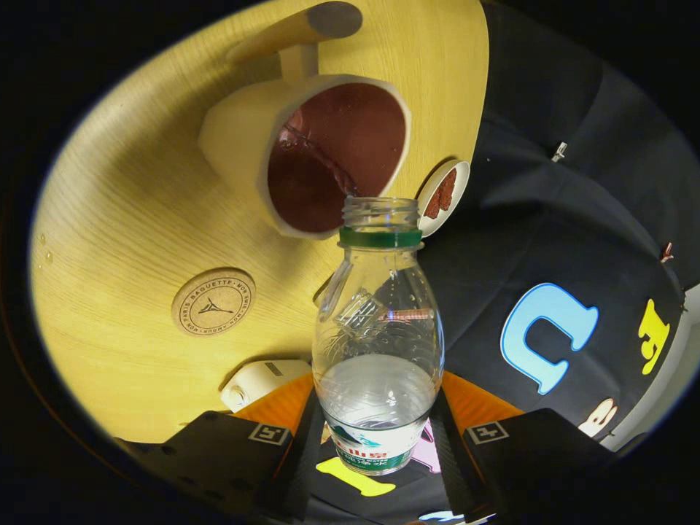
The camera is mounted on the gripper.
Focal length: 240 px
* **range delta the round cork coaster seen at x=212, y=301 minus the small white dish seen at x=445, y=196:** -24.9 cm.
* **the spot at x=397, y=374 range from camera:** 8.4 cm.
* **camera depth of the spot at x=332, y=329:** 9.2 cm.
